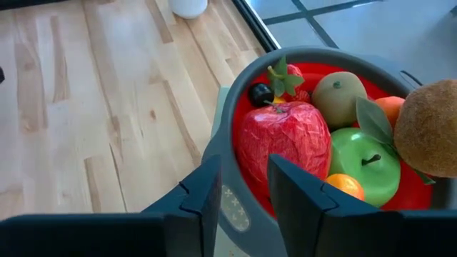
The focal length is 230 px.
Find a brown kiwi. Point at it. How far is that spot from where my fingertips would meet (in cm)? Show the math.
Where the fingertips would meet: pixel (250, 166), depth ≈ 10.9 cm
Brown kiwi: pixel (425, 126), depth ≈ 16.8 cm
Forward = object depth - fingertip depth = 16.8 - 10.9 = 5.9 cm
Right of the fingertips ≈ 13.4 cm
Down from the fingertips ≈ -1.9 cm
Straight-line distance = √(forward² + right² + down²) = √(5.9² + 13.4² + (-1.9)²) = 14.8 cm
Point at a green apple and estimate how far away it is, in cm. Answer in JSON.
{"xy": [365, 160], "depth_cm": 19.4}
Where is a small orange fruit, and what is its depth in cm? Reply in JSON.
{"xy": [341, 181], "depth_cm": 17.2}
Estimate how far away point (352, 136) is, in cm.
20.3
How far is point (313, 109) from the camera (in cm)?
17.4
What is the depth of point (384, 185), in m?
0.190
